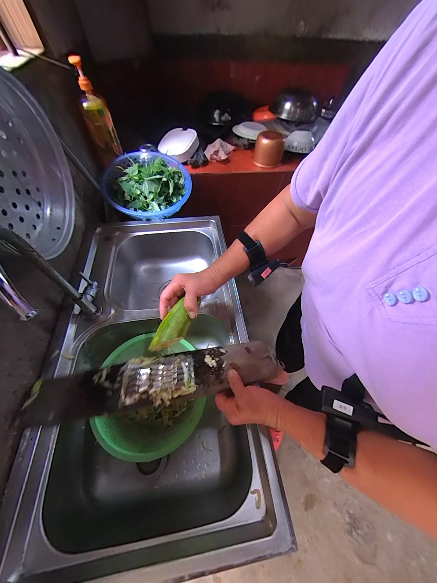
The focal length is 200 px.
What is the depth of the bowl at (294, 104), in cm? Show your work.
Opposite edges: (270, 106), (318, 106)
True span ~ 27.4 cm
Span in the image = 318 - 270 = 48 px
Distance = focal length * true span / span in the image = 200 * 27.4 / 48 = 114.2 cm
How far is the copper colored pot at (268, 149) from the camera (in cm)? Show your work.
Opposite edges: (268, 130), (268, 168)
True span ~ 16.7 cm
Span in the image = 168 - 130 = 38 px
Distance = focal length * true span / span in the image = 200 * 16.7 / 38 = 87.9 cm
